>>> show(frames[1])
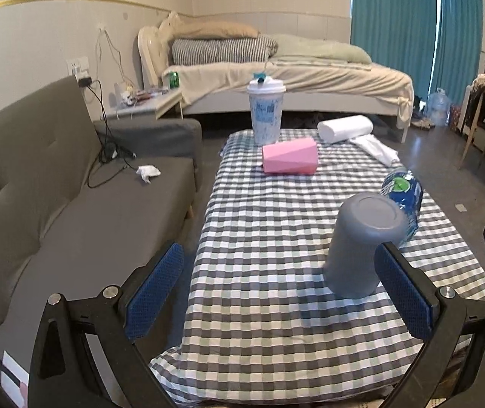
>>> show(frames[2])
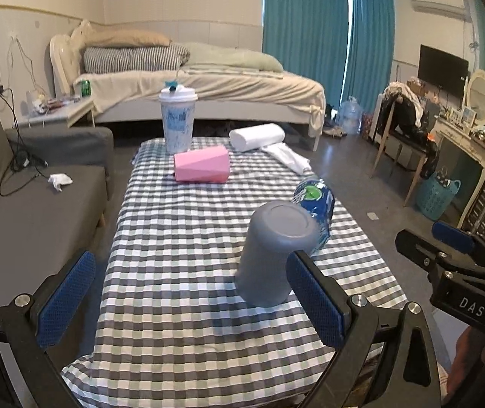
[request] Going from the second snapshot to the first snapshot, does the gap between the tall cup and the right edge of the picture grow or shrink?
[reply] shrink
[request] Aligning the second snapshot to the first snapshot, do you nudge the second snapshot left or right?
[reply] right
